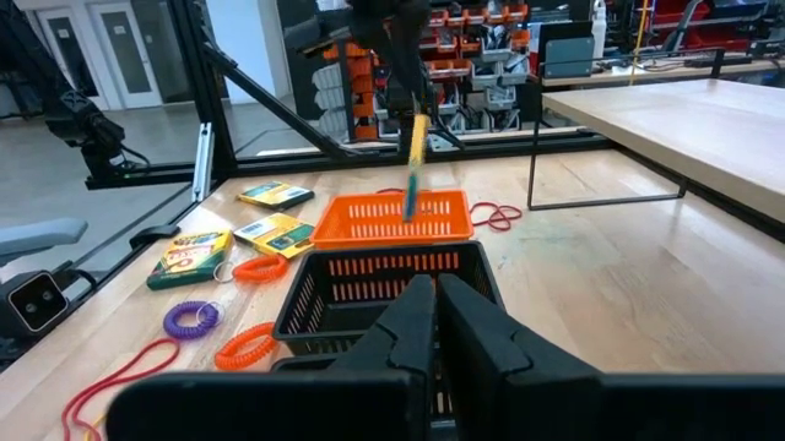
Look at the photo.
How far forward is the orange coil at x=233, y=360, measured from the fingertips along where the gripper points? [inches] 6.2 in.
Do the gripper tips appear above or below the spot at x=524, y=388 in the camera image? Above.
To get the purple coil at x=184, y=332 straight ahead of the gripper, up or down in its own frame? Down.
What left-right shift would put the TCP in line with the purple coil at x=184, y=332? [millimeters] 194 mm to the left.
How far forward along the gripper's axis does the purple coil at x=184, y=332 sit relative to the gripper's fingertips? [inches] 7.8 in.
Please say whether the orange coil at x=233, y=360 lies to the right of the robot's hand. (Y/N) N.
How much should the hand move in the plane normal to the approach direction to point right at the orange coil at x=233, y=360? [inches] 5.3 in to the left, then 6.0 in down.
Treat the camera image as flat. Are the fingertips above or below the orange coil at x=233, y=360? Above.
